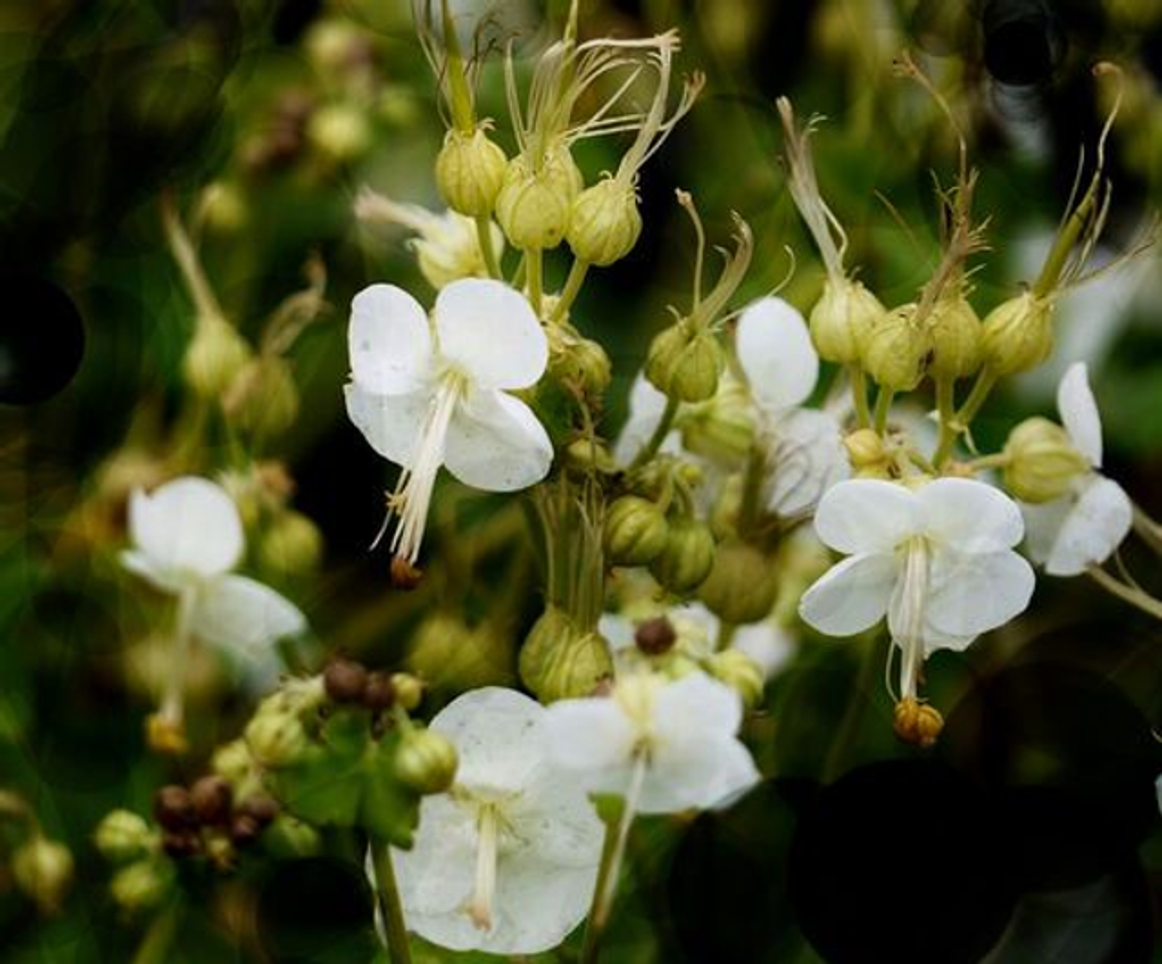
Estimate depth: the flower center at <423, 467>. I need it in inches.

Roughly 13.2 in.

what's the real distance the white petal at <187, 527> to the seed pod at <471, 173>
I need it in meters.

Approximately 0.066 m.

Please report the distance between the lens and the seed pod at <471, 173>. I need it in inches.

The camera is 13.5 in from the seed pod at <471, 173>.

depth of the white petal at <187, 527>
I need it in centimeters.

Its depth is about 38.3 cm.

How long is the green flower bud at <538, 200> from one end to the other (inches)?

Somewhere around 0.5 in.

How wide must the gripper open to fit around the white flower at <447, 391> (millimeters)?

About 20 mm, judging by the image.

